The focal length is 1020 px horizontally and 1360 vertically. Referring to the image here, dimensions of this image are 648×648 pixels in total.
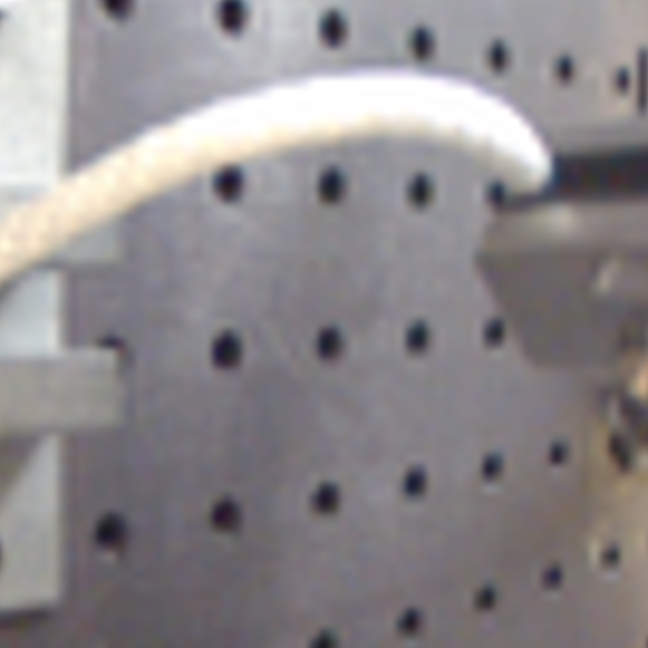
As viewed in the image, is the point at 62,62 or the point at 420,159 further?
the point at 420,159

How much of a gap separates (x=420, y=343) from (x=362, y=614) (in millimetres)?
46

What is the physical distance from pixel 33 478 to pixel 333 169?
0.078 metres

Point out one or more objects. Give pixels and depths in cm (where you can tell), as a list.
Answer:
- grey clip [33,391]: 13.8 cm
- cable [120,207]

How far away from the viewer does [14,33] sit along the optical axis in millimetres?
158

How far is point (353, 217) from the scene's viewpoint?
0.206 m

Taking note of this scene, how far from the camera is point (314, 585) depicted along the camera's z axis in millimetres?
205

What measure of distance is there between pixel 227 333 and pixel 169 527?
0.100ft

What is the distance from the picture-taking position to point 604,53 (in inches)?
9.98

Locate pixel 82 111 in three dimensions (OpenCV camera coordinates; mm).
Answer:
(-41, -27, 169)

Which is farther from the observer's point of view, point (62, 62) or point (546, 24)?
point (546, 24)

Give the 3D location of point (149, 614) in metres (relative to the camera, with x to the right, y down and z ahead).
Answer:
(-0.032, 0.040, 0.182)

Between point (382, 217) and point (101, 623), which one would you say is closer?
point (101, 623)

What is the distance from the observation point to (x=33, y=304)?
0.158 m

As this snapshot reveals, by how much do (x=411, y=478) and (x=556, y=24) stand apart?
90 mm

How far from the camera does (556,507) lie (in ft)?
0.820

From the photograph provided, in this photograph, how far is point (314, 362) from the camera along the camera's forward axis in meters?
0.202

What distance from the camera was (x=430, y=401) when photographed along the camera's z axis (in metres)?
0.221
